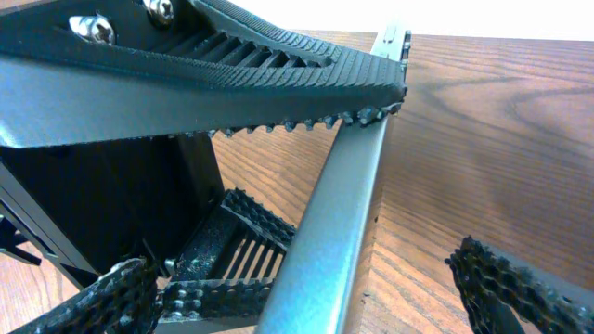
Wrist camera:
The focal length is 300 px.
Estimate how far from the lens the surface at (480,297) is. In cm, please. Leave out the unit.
7.3
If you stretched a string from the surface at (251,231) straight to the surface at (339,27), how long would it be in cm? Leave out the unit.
45.3
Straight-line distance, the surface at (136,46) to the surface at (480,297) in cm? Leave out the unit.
9.8
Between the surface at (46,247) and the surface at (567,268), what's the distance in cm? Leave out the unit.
30.9
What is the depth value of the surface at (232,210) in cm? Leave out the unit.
13.8
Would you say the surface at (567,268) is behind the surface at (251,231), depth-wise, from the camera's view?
Yep.
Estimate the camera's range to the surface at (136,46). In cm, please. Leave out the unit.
6.4
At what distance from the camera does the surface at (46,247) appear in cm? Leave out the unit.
7.7
